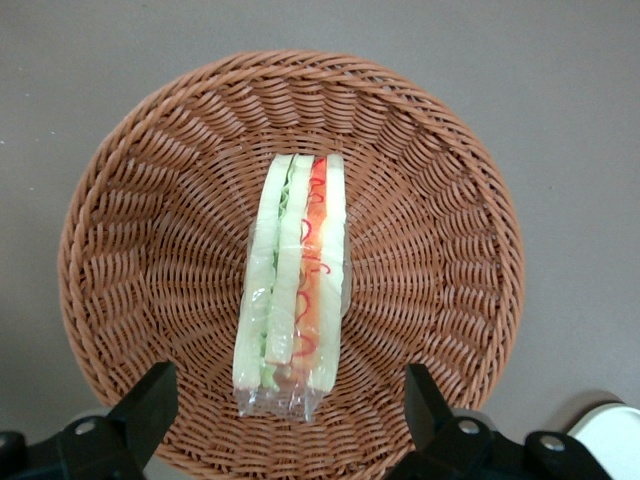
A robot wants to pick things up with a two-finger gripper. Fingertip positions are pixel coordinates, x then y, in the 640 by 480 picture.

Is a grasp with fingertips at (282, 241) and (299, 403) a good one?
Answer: No

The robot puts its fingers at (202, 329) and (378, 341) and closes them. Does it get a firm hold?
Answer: Yes

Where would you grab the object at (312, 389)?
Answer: [[228, 306], [352, 338]]

